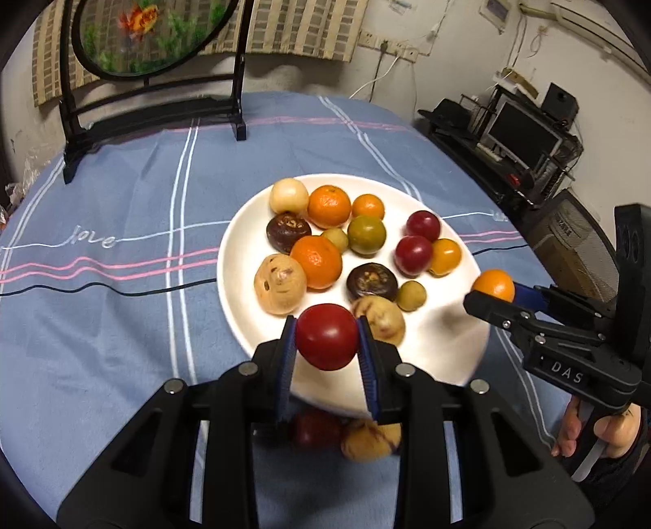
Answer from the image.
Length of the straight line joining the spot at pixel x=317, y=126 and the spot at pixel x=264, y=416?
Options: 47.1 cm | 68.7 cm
47.1 cm
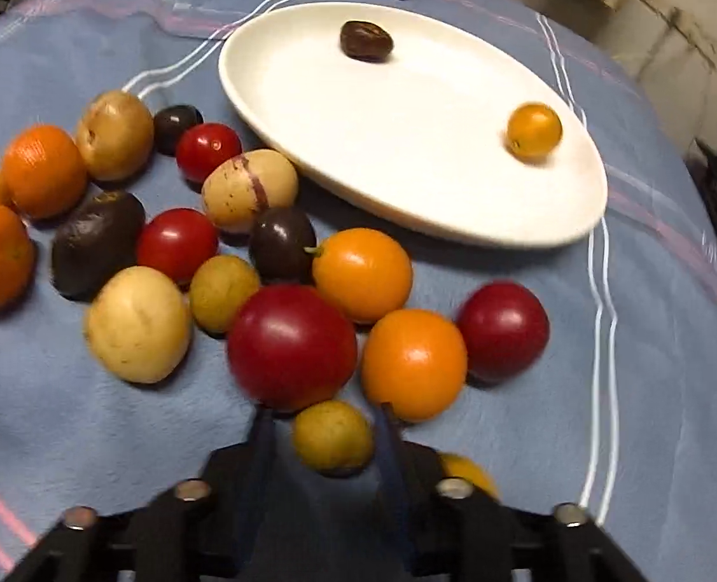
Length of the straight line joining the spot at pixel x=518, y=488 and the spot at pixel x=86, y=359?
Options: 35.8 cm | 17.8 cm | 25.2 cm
17.8 cm
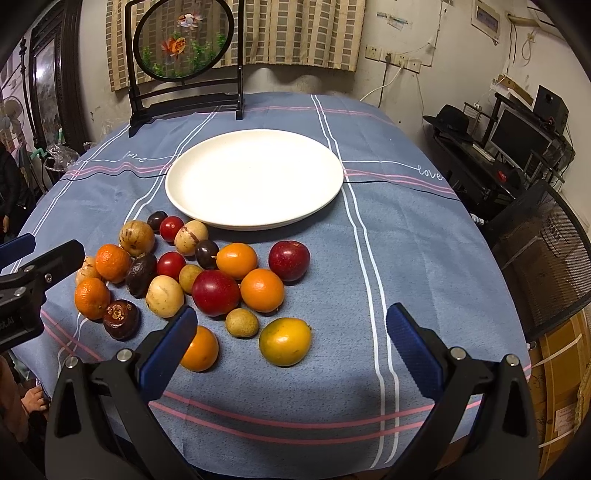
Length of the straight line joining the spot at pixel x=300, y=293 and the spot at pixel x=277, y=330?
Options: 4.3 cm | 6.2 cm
6.2 cm
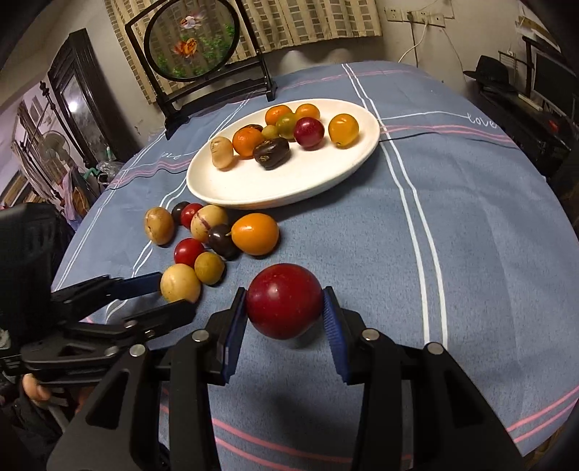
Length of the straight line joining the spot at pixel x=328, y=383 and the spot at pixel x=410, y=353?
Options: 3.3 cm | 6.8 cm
6.8 cm
